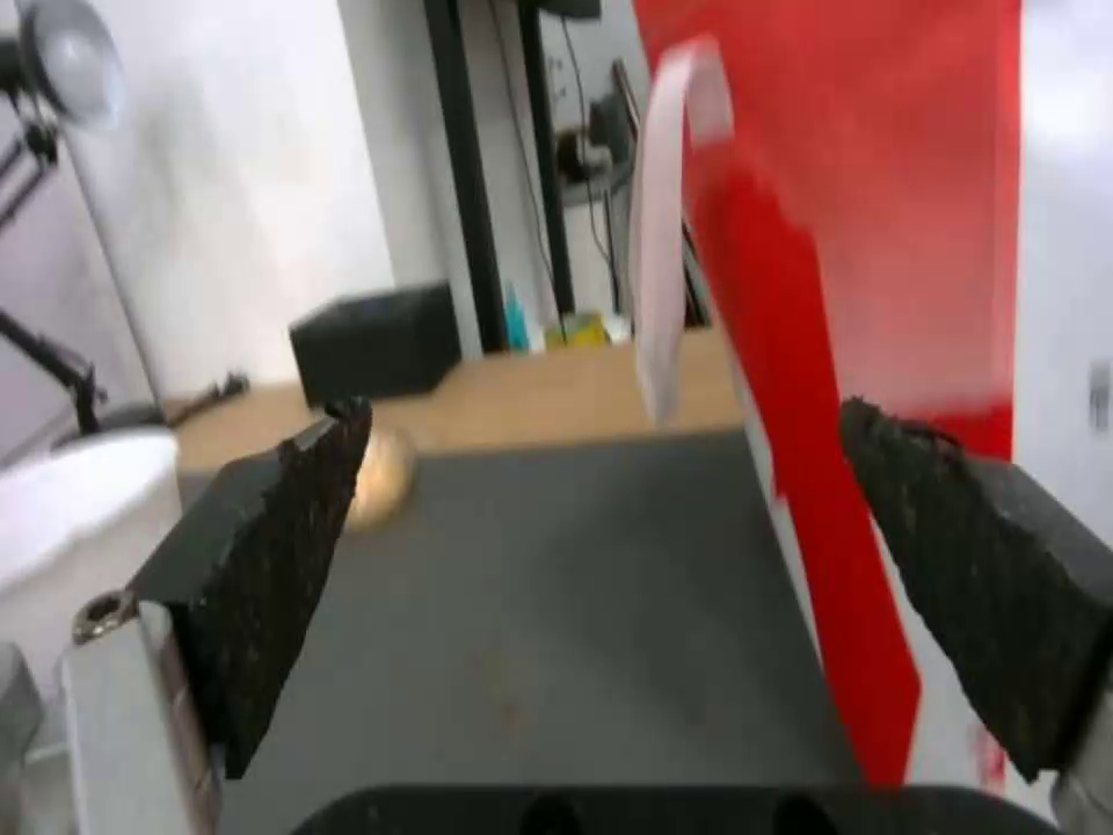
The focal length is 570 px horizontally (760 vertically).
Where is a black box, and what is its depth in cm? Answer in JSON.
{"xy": [392, 343], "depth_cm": 76.4}
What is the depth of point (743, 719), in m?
0.30
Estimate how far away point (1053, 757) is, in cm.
7.6
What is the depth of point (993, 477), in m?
0.09
